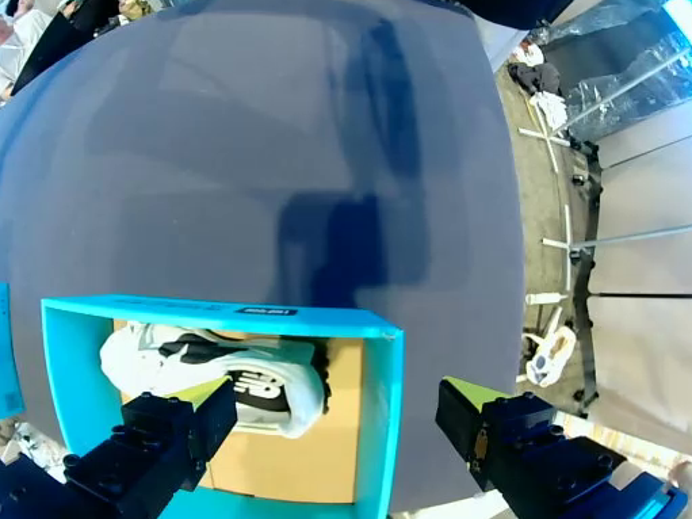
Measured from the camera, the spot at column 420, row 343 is 34.3 cm away.
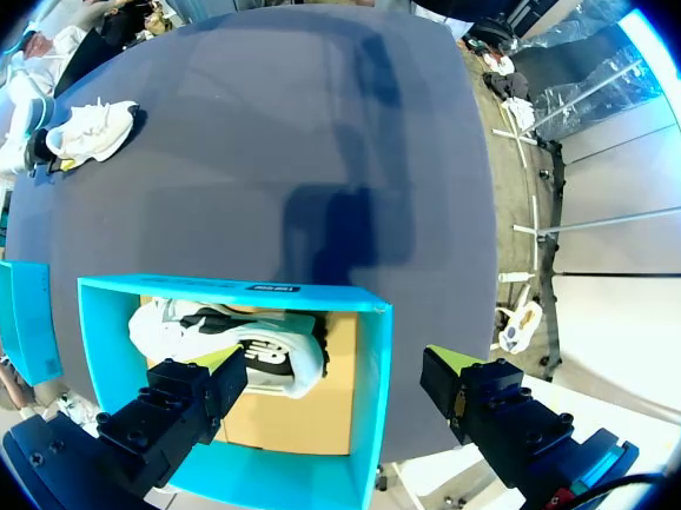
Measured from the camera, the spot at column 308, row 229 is 34.1 cm away.
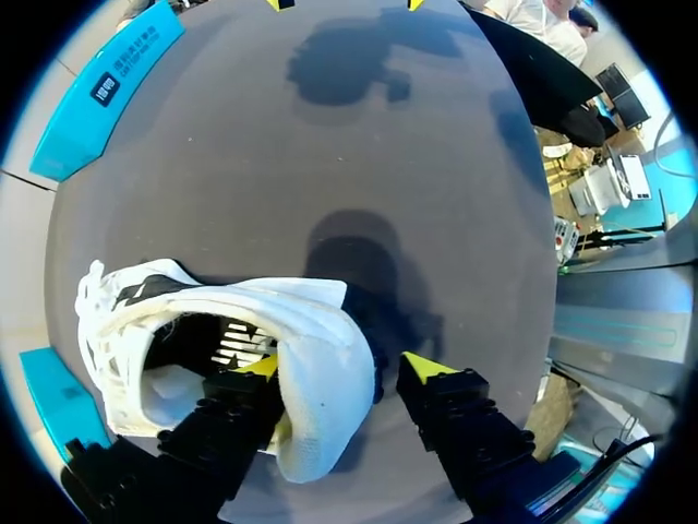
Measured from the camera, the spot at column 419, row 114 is 18.0 cm away.
